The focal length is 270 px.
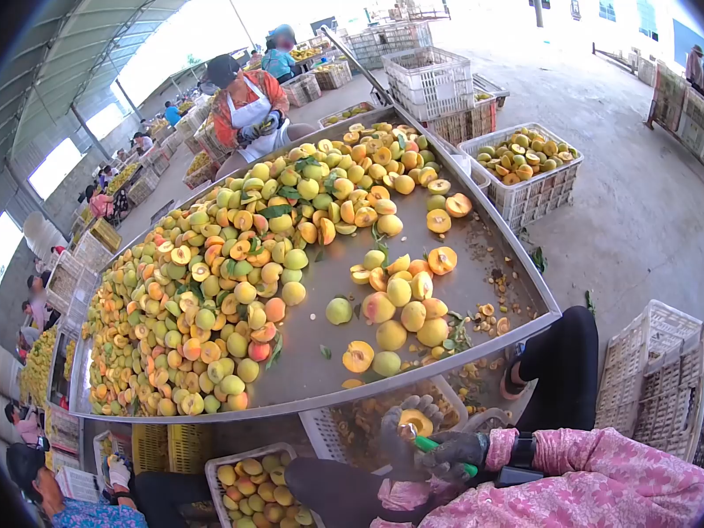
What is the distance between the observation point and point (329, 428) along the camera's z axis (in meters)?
0.67

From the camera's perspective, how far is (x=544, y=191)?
35.26 inches

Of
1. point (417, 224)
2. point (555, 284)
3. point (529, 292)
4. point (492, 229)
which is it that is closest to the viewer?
point (529, 292)

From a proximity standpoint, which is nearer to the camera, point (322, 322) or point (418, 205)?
point (322, 322)

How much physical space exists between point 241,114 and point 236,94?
0.12 m

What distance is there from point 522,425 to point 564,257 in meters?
0.84

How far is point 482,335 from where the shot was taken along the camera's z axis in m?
0.49

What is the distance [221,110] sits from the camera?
116.3 cm

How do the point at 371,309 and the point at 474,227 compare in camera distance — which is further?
the point at 474,227

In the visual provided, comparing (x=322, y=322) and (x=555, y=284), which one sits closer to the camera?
(x=322, y=322)

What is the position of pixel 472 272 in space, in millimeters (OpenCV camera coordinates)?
(273, 19, 576)

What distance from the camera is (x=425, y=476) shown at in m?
0.32

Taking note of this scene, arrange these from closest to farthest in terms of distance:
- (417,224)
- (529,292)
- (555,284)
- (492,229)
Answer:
(529,292) < (492,229) < (417,224) < (555,284)

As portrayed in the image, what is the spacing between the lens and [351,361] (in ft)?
1.68

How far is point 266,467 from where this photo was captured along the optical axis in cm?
56.7

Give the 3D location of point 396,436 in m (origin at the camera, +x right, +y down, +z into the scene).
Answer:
(0.064, 0.255, 0.340)

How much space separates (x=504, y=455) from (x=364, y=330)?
15.22 inches

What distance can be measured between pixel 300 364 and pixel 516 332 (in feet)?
1.51

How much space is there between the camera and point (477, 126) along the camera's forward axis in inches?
51.34

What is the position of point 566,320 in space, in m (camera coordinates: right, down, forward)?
(0.428, 0.109, 0.407)

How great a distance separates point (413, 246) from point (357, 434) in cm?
54.7

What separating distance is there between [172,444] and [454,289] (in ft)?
3.44

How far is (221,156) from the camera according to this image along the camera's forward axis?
5.869ft
